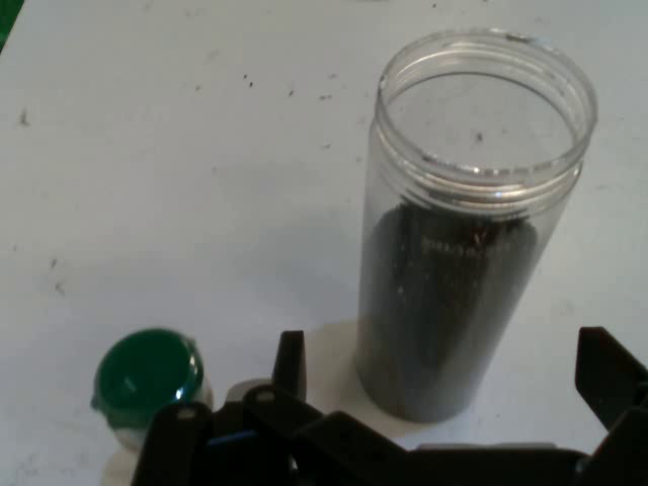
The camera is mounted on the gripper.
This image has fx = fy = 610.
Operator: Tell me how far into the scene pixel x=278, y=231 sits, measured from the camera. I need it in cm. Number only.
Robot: 38.0
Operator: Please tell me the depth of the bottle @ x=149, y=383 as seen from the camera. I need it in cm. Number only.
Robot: 21.2
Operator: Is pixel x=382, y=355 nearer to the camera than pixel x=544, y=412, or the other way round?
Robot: pixel x=382, y=355
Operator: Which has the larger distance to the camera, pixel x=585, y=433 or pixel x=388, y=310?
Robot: pixel x=585, y=433
